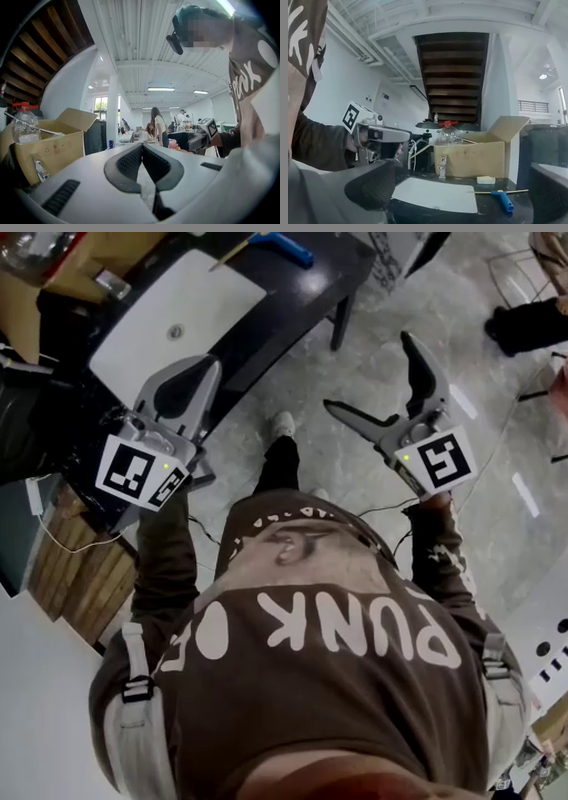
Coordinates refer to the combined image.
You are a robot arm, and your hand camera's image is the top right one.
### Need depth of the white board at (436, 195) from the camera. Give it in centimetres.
44.9cm

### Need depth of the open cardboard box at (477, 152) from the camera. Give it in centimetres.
63.5cm

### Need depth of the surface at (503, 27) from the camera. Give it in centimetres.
93.9cm

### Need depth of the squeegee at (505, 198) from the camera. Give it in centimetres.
27.4cm

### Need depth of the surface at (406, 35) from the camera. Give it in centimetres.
152.4cm

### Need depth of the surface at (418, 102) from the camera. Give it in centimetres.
397.2cm

